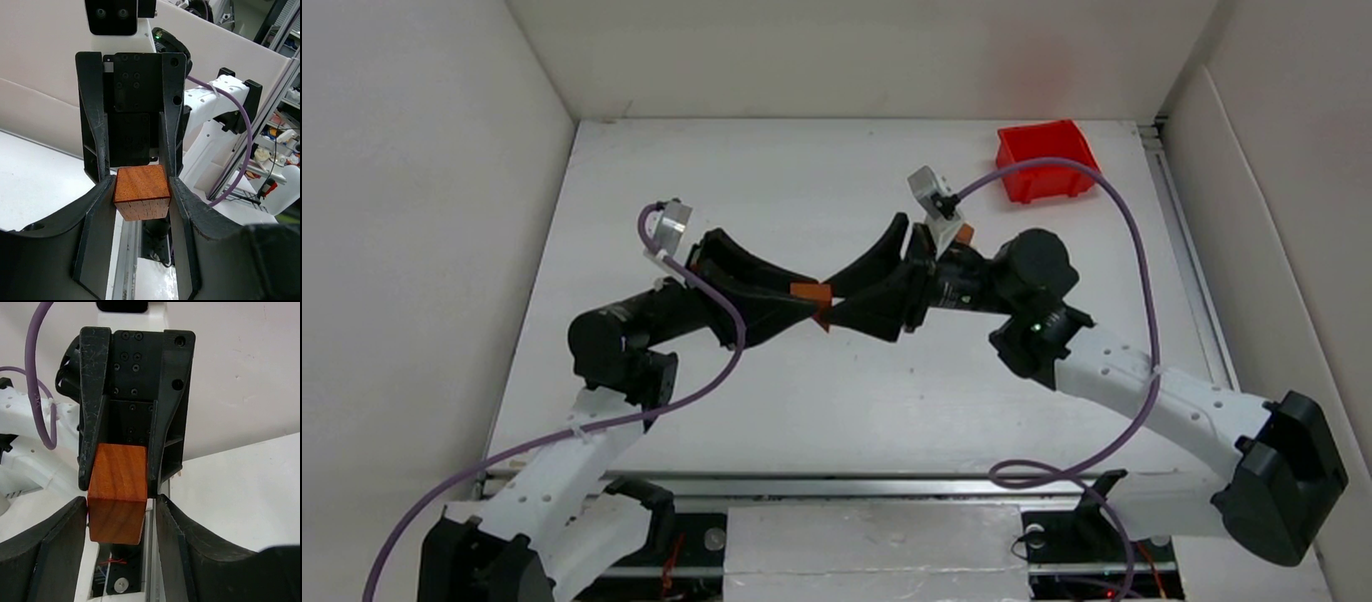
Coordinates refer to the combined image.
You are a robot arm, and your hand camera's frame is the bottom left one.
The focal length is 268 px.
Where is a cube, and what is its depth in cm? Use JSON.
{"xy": [118, 494], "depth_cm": 13.7}
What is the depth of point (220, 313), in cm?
53.7
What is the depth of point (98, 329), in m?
0.19
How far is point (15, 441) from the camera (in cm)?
44.7
